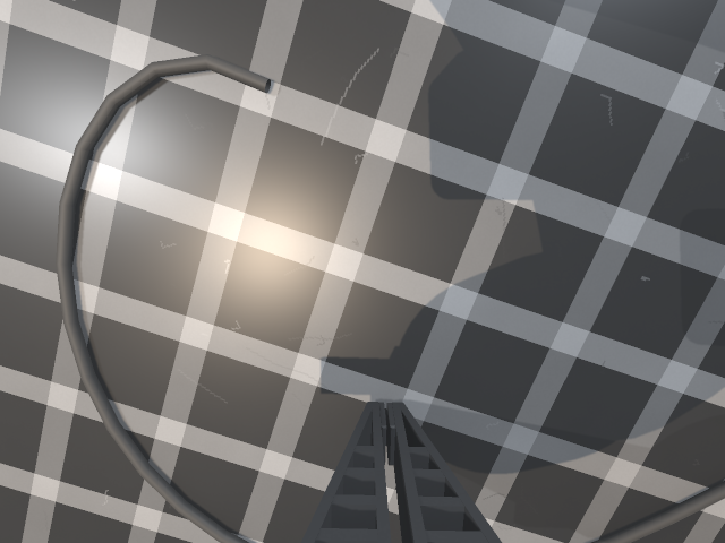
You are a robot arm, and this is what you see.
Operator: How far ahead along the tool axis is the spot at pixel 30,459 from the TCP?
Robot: 0.7 cm
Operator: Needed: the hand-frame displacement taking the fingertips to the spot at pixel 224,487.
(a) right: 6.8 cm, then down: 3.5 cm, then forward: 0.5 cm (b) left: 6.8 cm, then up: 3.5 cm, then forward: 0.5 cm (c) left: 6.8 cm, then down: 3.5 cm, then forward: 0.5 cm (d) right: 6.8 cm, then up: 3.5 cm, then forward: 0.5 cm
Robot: c
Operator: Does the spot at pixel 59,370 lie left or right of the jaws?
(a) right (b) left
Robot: b
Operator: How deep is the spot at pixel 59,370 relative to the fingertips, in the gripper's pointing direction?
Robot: 0.6 cm
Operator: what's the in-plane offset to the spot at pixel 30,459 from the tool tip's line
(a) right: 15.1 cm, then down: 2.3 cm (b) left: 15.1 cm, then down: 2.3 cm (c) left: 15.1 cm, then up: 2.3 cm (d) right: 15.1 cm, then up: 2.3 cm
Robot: b
